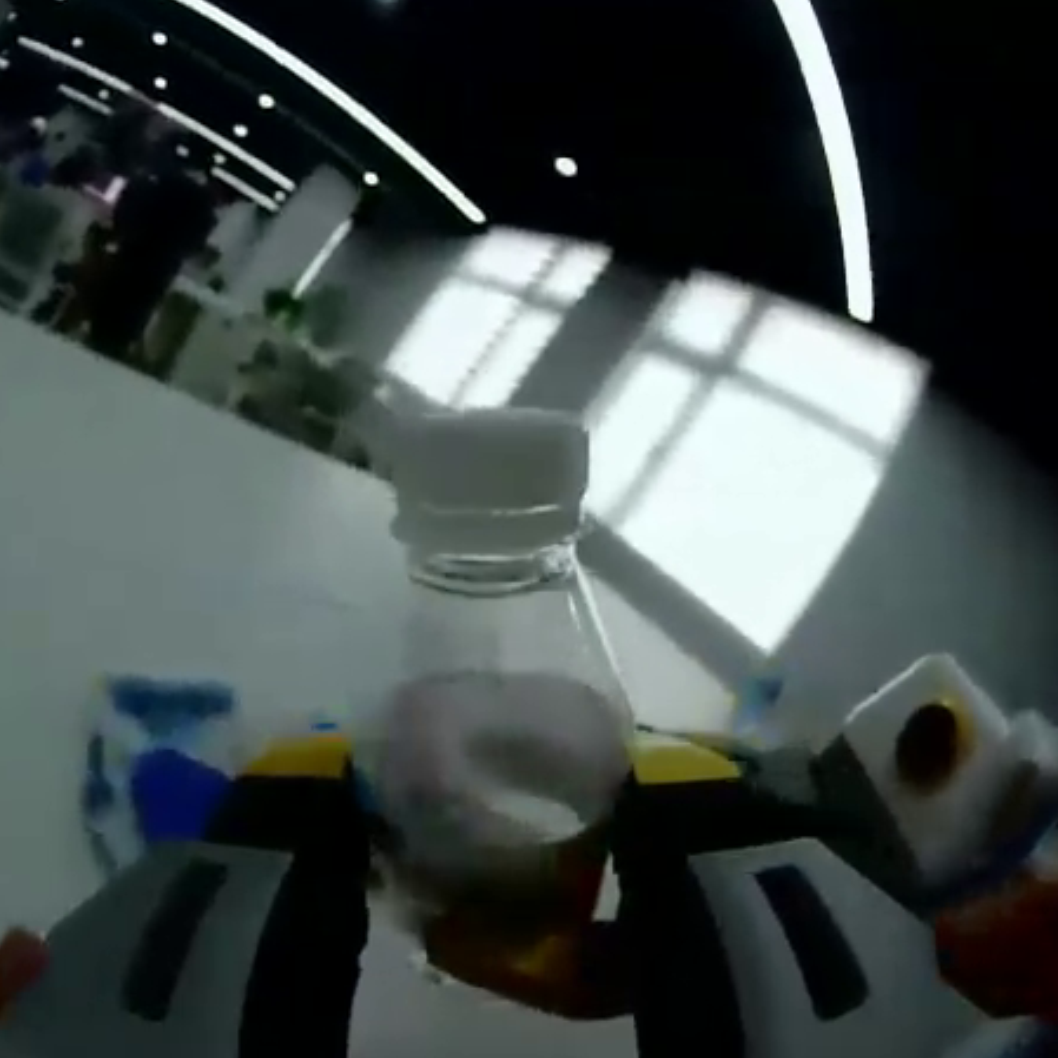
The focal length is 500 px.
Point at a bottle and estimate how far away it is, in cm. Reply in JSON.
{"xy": [493, 764], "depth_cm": 7.5}
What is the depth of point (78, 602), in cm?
29.3
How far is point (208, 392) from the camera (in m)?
2.676
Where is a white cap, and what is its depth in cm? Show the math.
Location: (488, 481)
Endpoints: (490, 411), (490, 552)
Apparent size = 552 - 411 = 141 px
Physical size: about 1.9 cm
Depth = focal length * physical size / apparent size = 500 * 1.9 / 141 = 6.7 cm
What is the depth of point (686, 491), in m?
2.570
